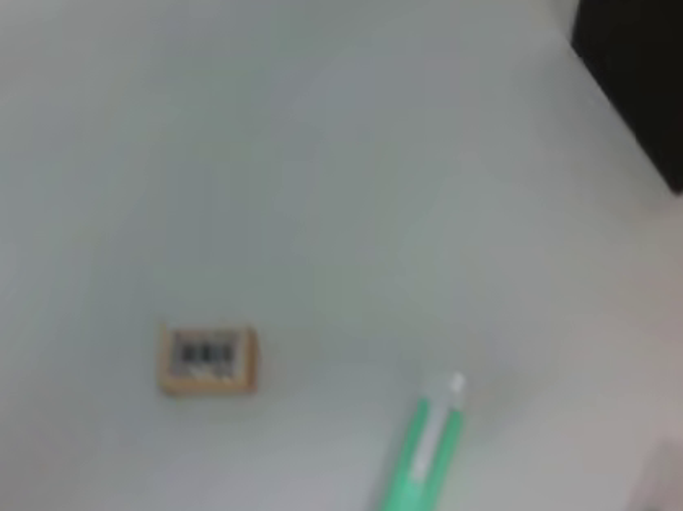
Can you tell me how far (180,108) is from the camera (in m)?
0.383

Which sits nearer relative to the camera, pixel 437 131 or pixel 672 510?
pixel 672 510

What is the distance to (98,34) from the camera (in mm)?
399

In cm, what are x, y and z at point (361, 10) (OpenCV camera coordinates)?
(0.8, -9.7, 38.9)

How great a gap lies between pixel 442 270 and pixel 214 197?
0.089 meters

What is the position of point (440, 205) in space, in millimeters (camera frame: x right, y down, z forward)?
(35, -18, 355)

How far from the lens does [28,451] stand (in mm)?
339

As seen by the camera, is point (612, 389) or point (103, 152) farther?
point (103, 152)

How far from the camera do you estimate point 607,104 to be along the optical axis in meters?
0.362

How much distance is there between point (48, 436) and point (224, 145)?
125 millimetres

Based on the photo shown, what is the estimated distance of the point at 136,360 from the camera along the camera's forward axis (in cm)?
34.6

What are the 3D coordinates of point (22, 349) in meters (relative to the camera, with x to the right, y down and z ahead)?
(-0.116, 0.034, 0.352)

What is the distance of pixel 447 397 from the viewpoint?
330 mm

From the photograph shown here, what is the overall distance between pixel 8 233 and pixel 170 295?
0.071 m

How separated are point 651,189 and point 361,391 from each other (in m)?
0.122

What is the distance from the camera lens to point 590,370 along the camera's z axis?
1.079 ft

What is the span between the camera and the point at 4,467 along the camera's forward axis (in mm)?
338

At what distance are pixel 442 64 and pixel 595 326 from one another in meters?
0.115

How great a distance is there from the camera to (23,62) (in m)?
0.398

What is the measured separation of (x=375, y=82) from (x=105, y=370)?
0.148 meters

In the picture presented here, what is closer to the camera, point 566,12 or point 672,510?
point 672,510
